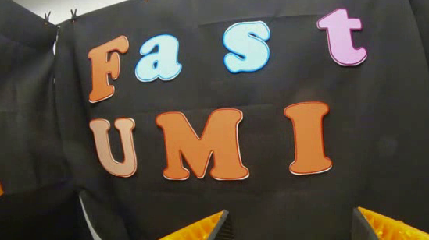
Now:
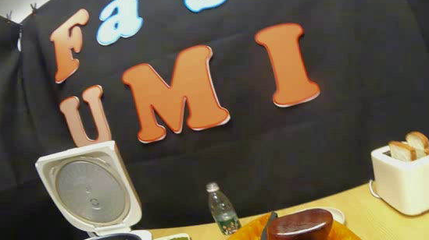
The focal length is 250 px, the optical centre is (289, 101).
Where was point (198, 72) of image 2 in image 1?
[228, 131]
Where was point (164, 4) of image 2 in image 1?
[204, 55]
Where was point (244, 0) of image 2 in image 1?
[280, 68]
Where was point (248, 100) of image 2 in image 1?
[267, 164]
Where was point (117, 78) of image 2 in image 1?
[151, 117]
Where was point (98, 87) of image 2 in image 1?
[131, 120]
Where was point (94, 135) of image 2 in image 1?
[120, 159]
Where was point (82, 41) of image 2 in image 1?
[120, 70]
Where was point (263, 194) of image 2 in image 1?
out of view
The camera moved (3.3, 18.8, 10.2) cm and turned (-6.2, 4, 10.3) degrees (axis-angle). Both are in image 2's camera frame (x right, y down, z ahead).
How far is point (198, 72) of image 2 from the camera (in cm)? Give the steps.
Same point in image 1: (228, 131)
Lens distortion: too large to triangulate
Estimated depth ≈ 81.9 cm
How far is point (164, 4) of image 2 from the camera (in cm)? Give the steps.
Same point in image 1: (204, 55)
Lens distortion: too large to triangulate
Estimated depth ≈ 80.9 cm
